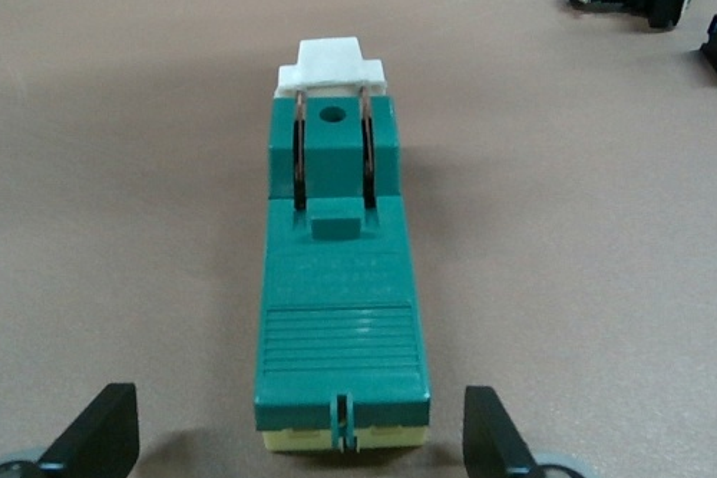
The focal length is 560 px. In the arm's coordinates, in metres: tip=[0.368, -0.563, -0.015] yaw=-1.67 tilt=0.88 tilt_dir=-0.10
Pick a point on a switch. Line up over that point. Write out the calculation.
Switch: pixel (339, 287)
Spot straight below the gripper: (300, 417)
Error right in the image ≈ 0.012 m
Error up in the image ≈ 0.021 m
Image right, in the arm's axes = (cos(yaw), sin(yaw)) = (cos(-1.67), sin(-1.67)) = (-0.099, -0.995)
Image up, in the arm's axes = (-sin(yaw), cos(yaw)) = (0.995, -0.099)
Move = error right × image right + error up × image up = 0.012 × (-0.099, -0.995) + 0.021 × (0.995, -0.099) = (0.020, -0.014) m
Goal = tip + move = (0.368, -0.563) + (0.020, -0.014) = (0.388, -0.577) m
Distance to move = √(0.020² + (-0.014)²) = 0.024 m
Lined up before moving (within 0.02 m)? 0.024 ≥ 0.02, so no
